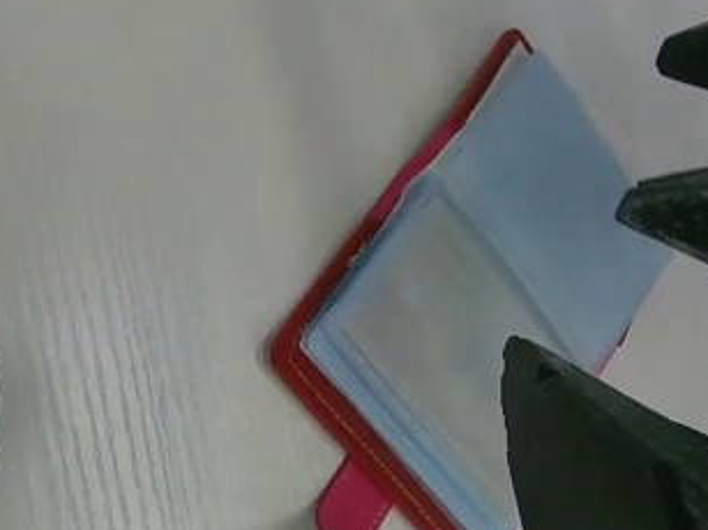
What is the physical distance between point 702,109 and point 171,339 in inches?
10.44

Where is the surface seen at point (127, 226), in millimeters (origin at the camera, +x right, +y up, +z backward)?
(-57, 10, -224)

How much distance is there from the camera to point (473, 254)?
0.942ft

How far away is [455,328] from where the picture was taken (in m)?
0.279

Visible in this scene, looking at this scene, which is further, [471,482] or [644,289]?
[644,289]

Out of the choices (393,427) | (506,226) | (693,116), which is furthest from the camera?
(693,116)

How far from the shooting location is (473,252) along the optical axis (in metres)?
0.287

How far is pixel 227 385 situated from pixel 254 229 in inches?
1.72

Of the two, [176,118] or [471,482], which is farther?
[471,482]

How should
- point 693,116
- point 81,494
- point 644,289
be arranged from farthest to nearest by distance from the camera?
1. point 693,116
2. point 644,289
3. point 81,494

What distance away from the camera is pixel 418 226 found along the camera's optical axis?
0.275 m

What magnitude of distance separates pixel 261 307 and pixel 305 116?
0.058 metres

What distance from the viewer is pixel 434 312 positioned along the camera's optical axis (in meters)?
0.274

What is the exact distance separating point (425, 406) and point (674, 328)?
0.459 feet

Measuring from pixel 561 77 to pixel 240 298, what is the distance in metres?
0.161

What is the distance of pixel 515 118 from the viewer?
31.9cm

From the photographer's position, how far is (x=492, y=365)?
0.940ft

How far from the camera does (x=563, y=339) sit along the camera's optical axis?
1.008 feet

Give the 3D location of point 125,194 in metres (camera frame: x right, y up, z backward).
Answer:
(-0.058, 0.018, -0.224)

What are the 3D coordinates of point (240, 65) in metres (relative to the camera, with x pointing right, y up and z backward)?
(-0.032, 0.056, -0.251)

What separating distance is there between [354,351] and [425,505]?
0.172 ft

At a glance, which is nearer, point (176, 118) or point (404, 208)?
point (176, 118)

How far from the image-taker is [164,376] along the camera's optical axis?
0.226m
